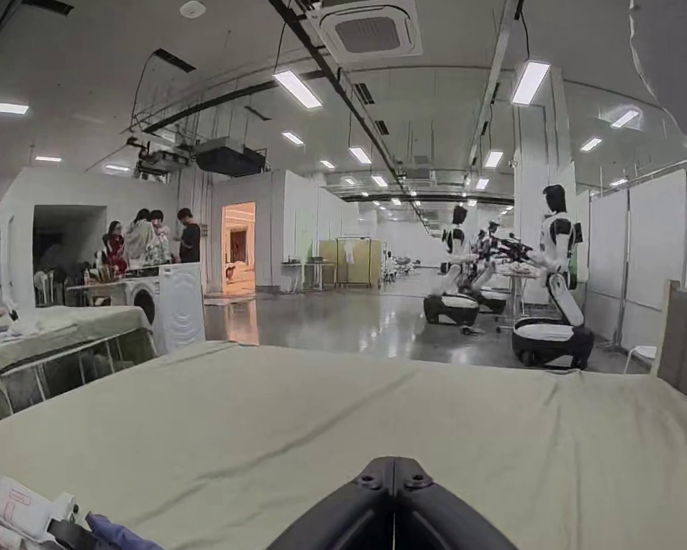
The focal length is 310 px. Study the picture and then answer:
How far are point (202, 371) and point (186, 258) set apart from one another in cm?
395.2

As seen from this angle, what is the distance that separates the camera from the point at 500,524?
28.9 cm

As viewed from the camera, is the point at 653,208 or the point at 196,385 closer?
the point at 196,385

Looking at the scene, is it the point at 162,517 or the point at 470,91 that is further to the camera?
the point at 470,91

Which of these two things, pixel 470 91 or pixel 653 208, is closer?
pixel 653 208

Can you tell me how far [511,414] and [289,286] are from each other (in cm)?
699.9

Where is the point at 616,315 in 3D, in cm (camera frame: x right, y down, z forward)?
(291.4, 30.6, 240.6)

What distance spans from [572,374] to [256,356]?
1185 mm

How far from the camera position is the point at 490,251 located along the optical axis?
12.248 feet

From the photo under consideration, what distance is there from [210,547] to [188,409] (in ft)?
1.556

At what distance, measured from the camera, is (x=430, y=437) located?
0.552 metres

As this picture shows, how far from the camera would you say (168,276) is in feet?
8.376

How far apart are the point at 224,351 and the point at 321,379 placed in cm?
53.5

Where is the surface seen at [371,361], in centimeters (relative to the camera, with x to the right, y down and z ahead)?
(9.6, 31.0, 107.2)

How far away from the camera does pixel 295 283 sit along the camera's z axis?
755.2 centimetres

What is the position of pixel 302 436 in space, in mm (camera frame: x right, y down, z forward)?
(-94, 325, 575)

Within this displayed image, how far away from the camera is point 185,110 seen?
4.828 meters

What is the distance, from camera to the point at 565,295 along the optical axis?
208.9 cm

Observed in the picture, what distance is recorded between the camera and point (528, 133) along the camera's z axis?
196.65 inches

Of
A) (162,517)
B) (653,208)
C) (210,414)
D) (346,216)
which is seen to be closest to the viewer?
(162,517)

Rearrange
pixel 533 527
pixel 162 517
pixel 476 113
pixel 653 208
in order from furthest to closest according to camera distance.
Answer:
pixel 476 113 → pixel 653 208 → pixel 162 517 → pixel 533 527

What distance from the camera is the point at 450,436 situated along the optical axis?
0.547 metres

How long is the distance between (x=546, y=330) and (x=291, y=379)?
7.055 feet
